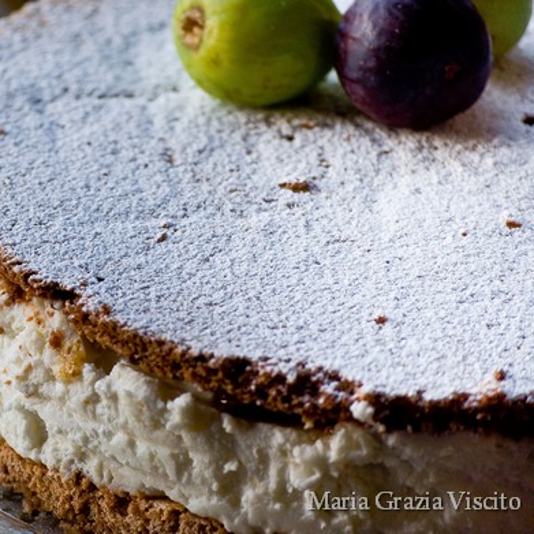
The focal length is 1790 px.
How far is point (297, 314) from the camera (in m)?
0.462
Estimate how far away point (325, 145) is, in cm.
52.8
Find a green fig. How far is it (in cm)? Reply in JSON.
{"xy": [254, 33], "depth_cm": 52.5}
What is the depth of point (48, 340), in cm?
47.4
